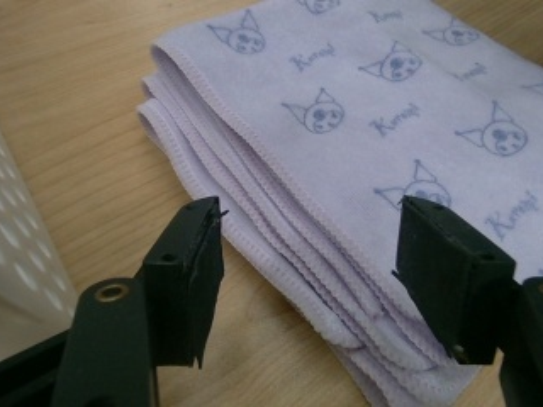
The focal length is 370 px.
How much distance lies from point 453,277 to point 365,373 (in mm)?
68

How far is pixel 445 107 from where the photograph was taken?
0.168 meters

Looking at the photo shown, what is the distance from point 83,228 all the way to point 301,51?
13.6 centimetres

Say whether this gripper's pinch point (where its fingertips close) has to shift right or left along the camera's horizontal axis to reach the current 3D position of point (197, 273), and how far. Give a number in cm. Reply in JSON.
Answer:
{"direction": "left", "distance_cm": 2.6}

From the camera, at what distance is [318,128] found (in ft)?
0.538

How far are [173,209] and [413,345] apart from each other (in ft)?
0.366

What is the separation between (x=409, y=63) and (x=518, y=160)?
69 mm

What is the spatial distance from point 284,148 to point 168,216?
60mm

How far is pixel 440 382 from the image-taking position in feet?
0.367

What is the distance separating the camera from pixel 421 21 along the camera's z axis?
0.209 m

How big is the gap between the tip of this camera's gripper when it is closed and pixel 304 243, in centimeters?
2.3

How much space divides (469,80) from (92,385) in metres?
0.199

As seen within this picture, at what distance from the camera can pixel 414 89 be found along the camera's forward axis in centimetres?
17.5

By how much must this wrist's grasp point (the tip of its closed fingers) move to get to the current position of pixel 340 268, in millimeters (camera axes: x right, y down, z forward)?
(13, 15, 13)

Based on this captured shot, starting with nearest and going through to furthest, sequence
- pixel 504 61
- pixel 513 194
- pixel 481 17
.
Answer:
pixel 513 194
pixel 504 61
pixel 481 17

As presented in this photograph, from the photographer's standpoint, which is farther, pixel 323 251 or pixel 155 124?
pixel 155 124

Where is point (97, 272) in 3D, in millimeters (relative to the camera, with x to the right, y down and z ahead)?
(-71, 28, 151)

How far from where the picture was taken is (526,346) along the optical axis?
0.204 ft

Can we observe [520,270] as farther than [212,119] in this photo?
No

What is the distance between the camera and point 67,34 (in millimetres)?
240

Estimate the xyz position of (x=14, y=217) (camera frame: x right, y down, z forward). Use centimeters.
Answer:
(-8.2, 0.5, 11.7)

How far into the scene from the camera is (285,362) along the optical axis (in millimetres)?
133

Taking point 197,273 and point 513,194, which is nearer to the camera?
point 197,273

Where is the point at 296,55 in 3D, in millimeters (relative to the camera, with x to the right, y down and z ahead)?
(13, -76, 189)

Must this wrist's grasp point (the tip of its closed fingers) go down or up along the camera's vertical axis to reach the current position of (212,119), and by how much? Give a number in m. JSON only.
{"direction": "up", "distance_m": 0.045}

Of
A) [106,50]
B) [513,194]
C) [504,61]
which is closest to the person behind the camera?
[513,194]

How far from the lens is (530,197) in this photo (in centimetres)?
14.3
